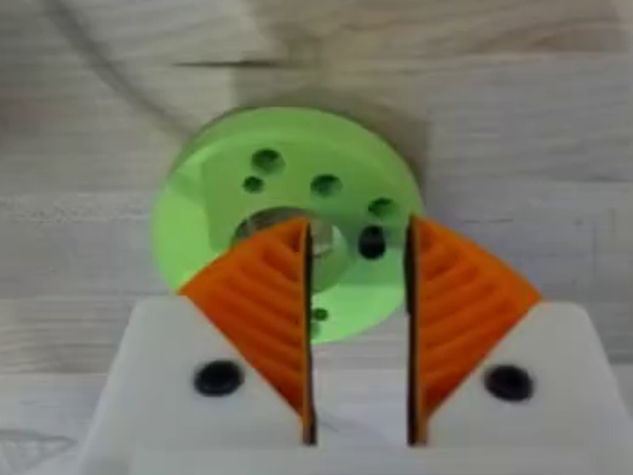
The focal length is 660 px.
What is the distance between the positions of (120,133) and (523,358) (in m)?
0.144

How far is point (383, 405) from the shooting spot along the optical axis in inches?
11.40

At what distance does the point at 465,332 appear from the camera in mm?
135

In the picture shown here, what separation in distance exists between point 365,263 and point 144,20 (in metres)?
0.099

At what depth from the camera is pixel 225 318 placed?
14.2cm

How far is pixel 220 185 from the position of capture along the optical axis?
7.78 inches

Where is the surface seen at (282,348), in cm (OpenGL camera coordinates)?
(-0.7, -2.2, -13.3)

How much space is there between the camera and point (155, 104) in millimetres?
205

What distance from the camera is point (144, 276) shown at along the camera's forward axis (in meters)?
0.249

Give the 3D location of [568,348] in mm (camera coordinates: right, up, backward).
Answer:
(49, -22, -127)

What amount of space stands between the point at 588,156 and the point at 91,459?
0.559ft

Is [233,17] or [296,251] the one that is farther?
[233,17]

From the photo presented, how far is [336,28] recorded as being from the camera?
0.187 m

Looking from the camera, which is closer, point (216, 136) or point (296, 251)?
point (296, 251)

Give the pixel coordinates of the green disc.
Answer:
(287, 213)

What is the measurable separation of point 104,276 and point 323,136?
10.9cm

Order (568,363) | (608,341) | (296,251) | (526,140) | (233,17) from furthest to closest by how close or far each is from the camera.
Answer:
(608,341), (526,140), (233,17), (296,251), (568,363)

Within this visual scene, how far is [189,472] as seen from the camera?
103 mm
